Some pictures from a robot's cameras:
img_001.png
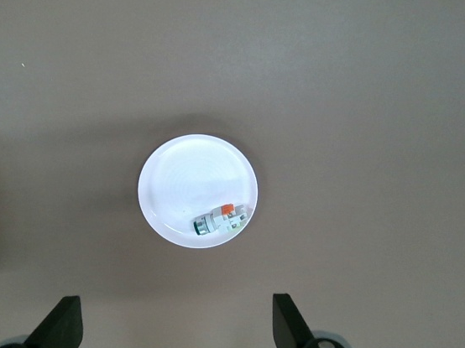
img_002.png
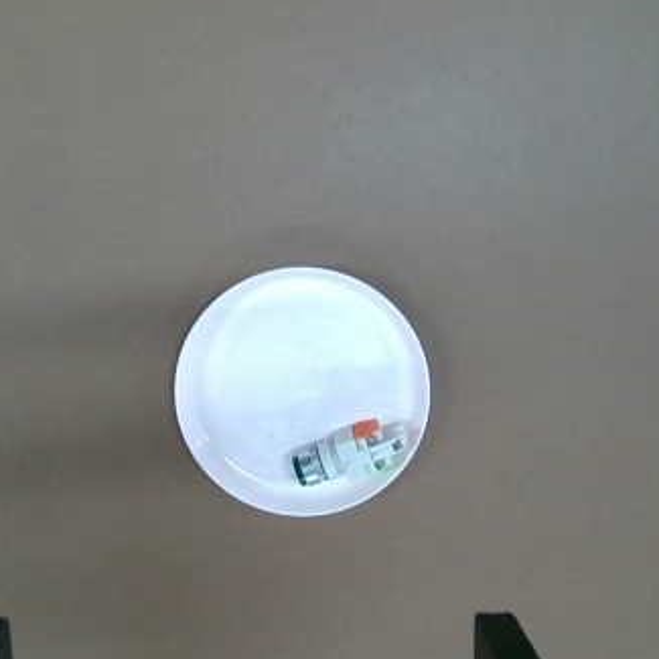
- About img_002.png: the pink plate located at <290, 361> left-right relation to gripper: right
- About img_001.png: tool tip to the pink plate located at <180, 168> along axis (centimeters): 35
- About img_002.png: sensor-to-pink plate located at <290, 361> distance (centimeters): 58
